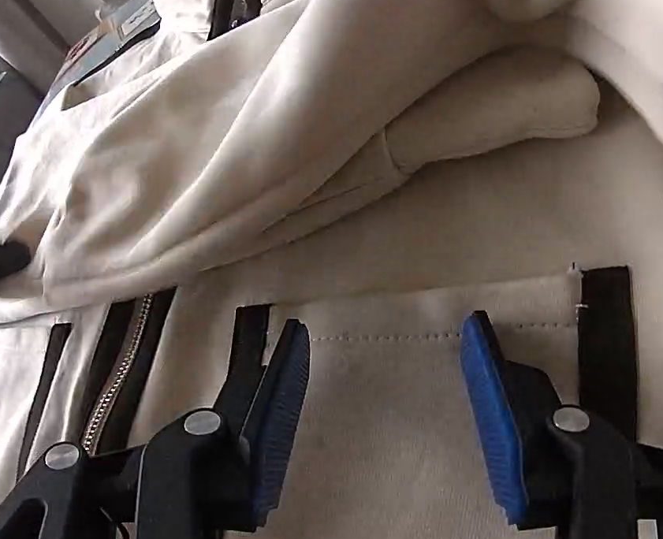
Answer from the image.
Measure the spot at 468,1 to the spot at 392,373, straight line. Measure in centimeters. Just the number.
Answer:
10.6
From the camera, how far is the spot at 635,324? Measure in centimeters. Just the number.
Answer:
10.5
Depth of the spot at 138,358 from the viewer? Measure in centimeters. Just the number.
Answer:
18.5
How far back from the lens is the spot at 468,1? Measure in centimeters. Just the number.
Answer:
11.7
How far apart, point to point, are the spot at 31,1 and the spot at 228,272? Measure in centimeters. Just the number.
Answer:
186.1
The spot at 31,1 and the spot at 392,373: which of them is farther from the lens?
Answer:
spot at 31,1
